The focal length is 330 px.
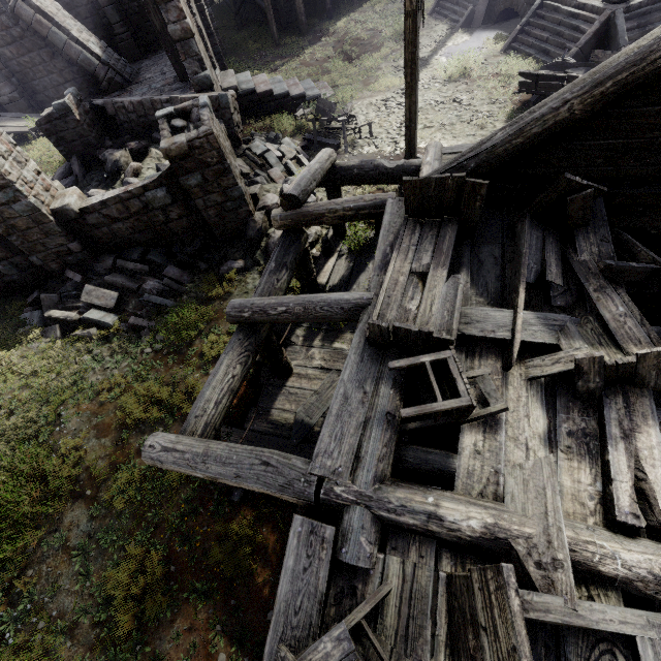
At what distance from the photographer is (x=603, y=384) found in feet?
9.99

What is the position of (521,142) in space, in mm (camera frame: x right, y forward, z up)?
(2390, 4145, 2364)

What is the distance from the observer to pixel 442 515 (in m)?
2.70

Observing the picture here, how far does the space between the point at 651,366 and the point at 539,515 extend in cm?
161

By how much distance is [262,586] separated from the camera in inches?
219

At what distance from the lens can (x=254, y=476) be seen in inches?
130

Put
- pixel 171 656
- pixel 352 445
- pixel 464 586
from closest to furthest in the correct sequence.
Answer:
pixel 464 586 → pixel 352 445 → pixel 171 656

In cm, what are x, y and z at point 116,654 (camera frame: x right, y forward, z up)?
(-336, 518, -508)

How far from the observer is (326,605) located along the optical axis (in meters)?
2.65

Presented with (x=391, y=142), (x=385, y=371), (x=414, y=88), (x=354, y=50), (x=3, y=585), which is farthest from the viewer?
(x=354, y=50)

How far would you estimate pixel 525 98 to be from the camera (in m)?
12.6

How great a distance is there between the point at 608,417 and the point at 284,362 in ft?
16.9

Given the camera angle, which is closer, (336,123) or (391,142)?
(391,142)

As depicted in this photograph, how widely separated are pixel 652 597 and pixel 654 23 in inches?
744

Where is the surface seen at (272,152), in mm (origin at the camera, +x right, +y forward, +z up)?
(-2175, 12320, 6641)

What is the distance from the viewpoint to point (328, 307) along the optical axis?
4.45 meters

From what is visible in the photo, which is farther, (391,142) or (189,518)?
(391,142)

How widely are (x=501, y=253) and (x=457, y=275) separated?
990 mm

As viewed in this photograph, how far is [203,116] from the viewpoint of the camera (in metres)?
7.89

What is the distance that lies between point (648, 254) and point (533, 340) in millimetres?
1883

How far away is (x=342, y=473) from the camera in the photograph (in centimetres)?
305

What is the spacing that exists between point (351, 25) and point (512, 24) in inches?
393

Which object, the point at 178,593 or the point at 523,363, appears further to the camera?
the point at 178,593
